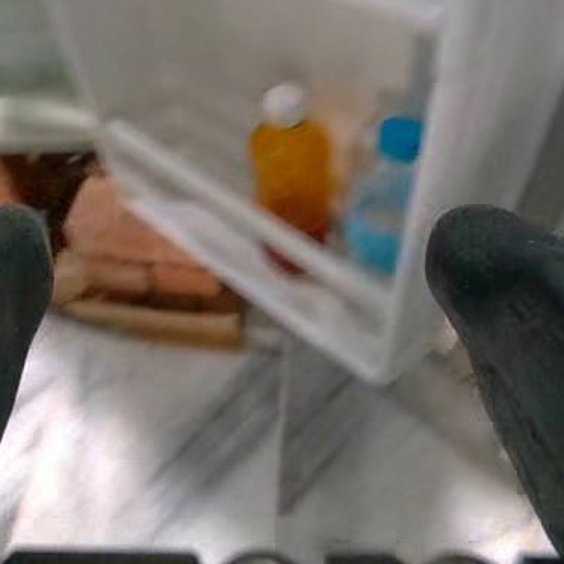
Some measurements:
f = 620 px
- pixel of the bottles: (294, 165)
